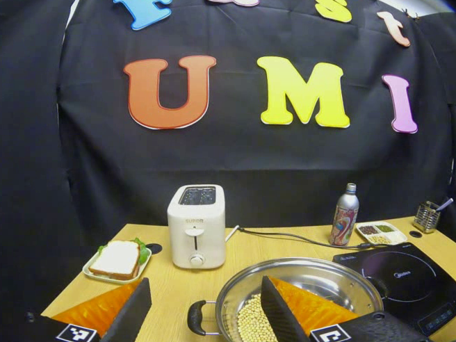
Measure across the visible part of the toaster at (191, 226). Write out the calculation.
Actual size ≈ 10.8 cm
Endpoints: (168, 227), (224, 226)
Size in pixels = sqrt((224 - 168)^2 + (227 - 226)^2) = 56 px
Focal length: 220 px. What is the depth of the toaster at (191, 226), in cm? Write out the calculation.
Depth = focal length * actual size / size in pixels = 220 * 10.8 / 56 = 42.4 cm
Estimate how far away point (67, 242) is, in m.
0.608
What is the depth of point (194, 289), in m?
0.389
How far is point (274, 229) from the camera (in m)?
0.627
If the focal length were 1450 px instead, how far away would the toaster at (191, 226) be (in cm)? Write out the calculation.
Depth = focal length * actual size / size in pixels = 1450 * 10.8 / 56 = 279.6 cm
